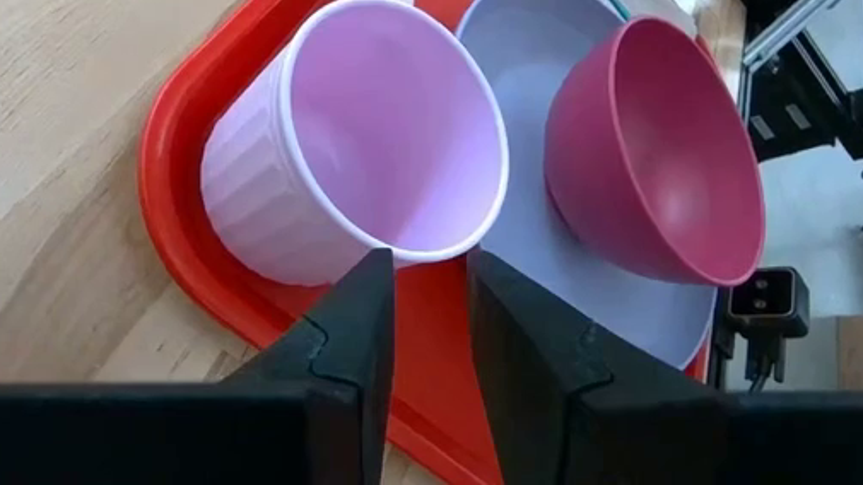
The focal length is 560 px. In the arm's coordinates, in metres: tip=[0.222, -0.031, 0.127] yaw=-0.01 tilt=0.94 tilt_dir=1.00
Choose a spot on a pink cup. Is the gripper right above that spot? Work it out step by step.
Pink cup: at (356, 166)
Where the gripper would land: (210, 345)
Offset right in the image ≈ 0.049 m
Offset up in the image ≈ 0.078 m
Image right, in the arm's axes = (cos(yaw), sin(yaw)) = (cos(-0.01), sin(-0.01)) = (1.000, -0.010)
Image up, in the arm's axes = (-sin(yaw), cos(yaw)) = (0.010, 1.000)
Move = offset right × image right + offset up × image up = 0.049 × (1.000, -0.010) + 0.078 × (0.010, 1.000) = (0.050, 0.078) m
New position = tip + move = (0.222, -0.031) + (0.050, 0.078) = (0.272, 0.047) m
Distance to move = √(0.050² + 0.078²) = 0.093 m
Lined up (within 0.02 m)? 0.093 ≥ 0.02, so no
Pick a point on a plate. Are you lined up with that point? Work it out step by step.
Plate: at (534, 23)
Where the gripper would land: (210, 345)
Offset right in the image ≈ 0.174 m
Offset up in the image ≈ 0.209 m
Image right, in the arm's axes = (cos(yaw), sin(yaw)) = (cos(-0.01), sin(-0.01)) = (1.000, -0.010)
Image up, in the arm's axes = (-sin(yaw), cos(yaw)) = (0.010, 1.000)
Move = offset right × image right + offset up × image up = 0.174 × (1.000, -0.010) + 0.209 × (0.010, 1.000) = (0.176, 0.207) m
New position = tip + move = (0.222, -0.031) + (0.176, 0.207) = (0.398, 0.176) m
Distance to move = √(0.176² + 0.207²) = 0.272 m
Lined up (within 0.02 m)? 0.272 ≥ 0.02, so no
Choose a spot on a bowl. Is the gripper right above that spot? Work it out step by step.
Bowl: at (660, 91)
Where the gripper would land: (210, 345)
Offset right in the image ≈ 0.242 m
Offset up in the image ≈ 0.162 m
Image right, in the arm's axes = (cos(yaw), sin(yaw)) = (cos(-0.01), sin(-0.01)) = (1.000, -0.010)
Image up, in the arm's axes = (-sin(yaw), cos(yaw)) = (0.010, 1.000)
Move = offset right × image right + offset up × image up = 0.242 × (1.000, -0.010) + 0.162 × (0.010, 1.000) = (0.244, 0.160) m
New position = tip + move = (0.222, -0.031) + (0.244, 0.160) = (0.466, 0.129) m
Distance to move = √(0.244² + 0.160²) = 0.292 m
Lined up (within 0.02 m)? 0.292 ≥ 0.02, so no
